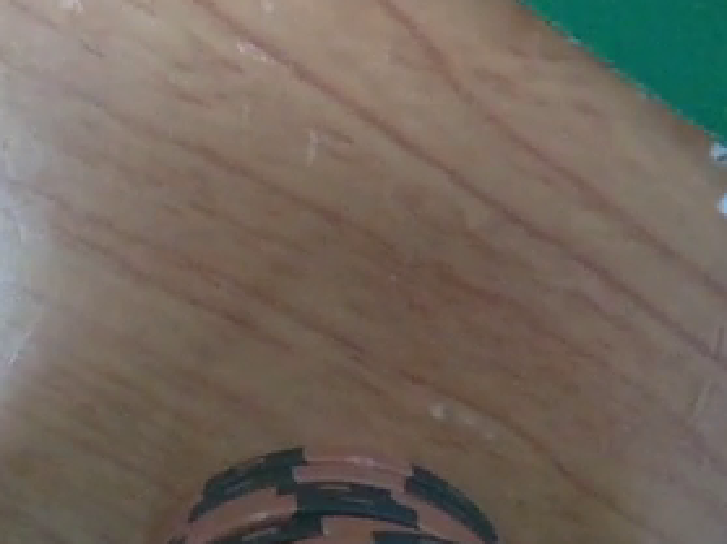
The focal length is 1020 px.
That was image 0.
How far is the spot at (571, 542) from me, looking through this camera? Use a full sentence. The estimated depth of the spot at (571, 542) from the camera is 102 mm.
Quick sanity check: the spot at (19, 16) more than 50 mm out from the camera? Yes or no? Yes
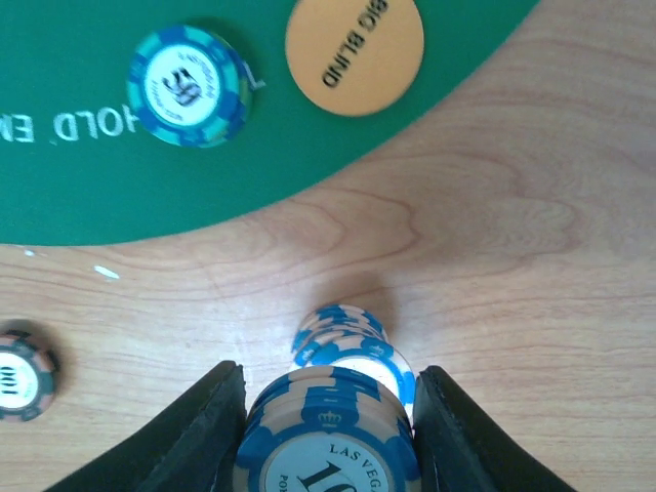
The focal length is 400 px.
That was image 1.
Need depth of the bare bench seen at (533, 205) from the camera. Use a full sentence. From the lens, the bare bench seen at (533, 205) is about 153 mm away.
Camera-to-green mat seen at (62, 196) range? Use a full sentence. In this image, the depth of the green mat seen at (62, 196) is roughly 165 mm.
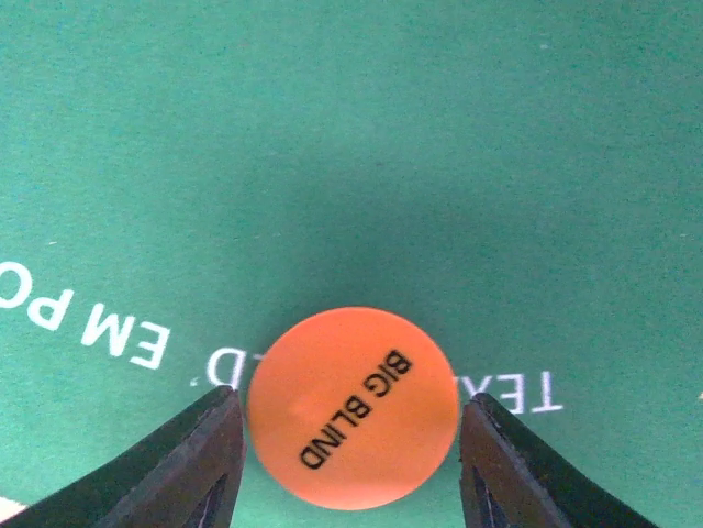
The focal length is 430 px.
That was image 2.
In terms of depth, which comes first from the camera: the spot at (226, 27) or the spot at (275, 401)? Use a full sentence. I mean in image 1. Between the spot at (226, 27) and the spot at (275, 401), the lens is nearest to the spot at (275, 401).
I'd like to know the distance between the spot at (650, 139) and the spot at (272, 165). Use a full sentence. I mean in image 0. The estimated distance from the spot at (272, 165) to the spot at (650, 139) is 34 mm.
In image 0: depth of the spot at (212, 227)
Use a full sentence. The z-distance from the camera to the spot at (212, 227) is 93 mm.
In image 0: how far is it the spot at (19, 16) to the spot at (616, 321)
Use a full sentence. The straight-line distance between the spot at (19, 16) and the spot at (616, 321) is 61 mm.
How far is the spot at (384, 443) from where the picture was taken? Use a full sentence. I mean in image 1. Relative to the camera, the spot at (384, 443) sits at a depth of 78 mm.
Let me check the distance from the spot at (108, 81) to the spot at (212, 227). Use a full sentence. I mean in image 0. The direct distance between the spot at (108, 81) and the spot at (212, 227) works out to 16 mm.
